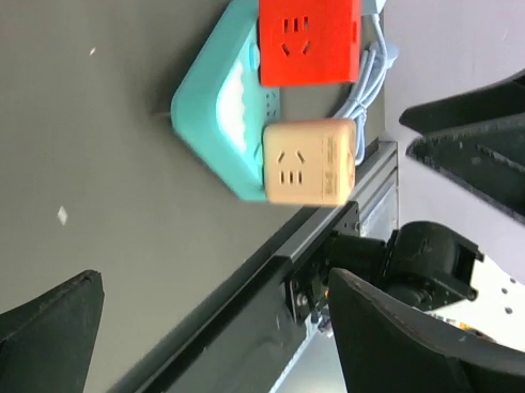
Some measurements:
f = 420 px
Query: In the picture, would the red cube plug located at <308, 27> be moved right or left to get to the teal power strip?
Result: left
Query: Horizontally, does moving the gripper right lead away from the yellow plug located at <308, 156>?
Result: no
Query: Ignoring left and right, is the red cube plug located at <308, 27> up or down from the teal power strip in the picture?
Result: up
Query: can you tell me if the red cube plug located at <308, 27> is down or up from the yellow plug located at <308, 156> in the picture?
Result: up
